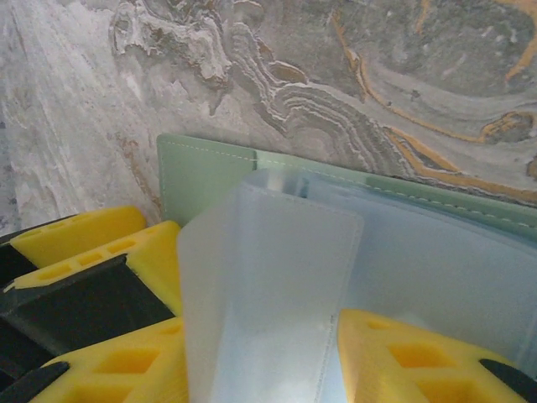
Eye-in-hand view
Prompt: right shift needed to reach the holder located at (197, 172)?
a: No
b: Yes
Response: a

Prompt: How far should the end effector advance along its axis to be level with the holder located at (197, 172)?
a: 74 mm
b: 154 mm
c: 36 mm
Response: a

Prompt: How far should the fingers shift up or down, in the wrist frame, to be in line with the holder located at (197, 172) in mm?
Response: 19 mm up.

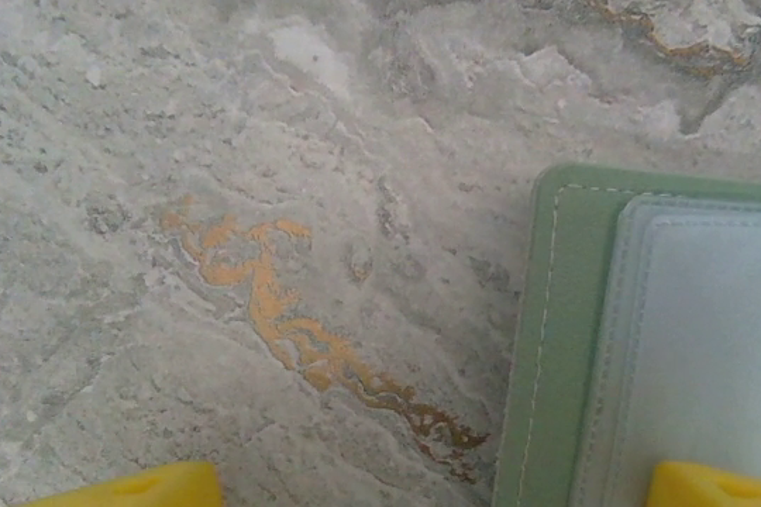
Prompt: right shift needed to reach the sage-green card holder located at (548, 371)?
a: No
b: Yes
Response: b

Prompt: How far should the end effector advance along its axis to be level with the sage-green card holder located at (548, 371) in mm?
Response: 6 mm.

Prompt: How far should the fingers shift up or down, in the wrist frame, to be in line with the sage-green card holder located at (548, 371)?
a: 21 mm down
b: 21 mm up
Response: b

